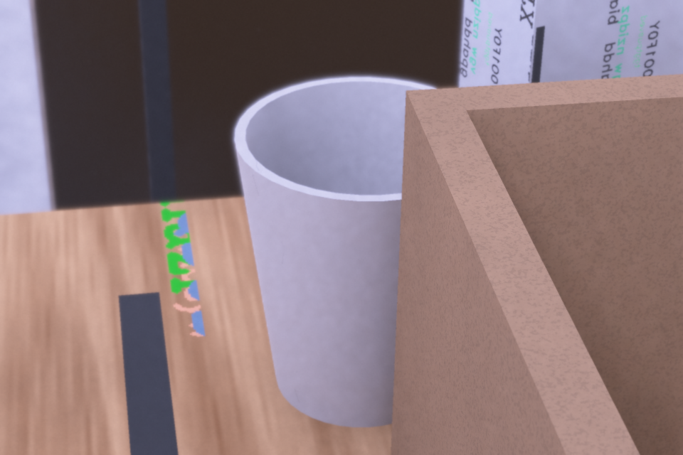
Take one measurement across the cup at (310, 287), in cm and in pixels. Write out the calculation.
Real size ≈ 9.5 cm
Opposite edges: (295, 407), (339, 77)
Size in the image = √((339 − 295)² + (407 − 77)²) = 333 px
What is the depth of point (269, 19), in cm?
266.4
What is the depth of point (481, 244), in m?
0.28
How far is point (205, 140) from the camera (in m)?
2.27
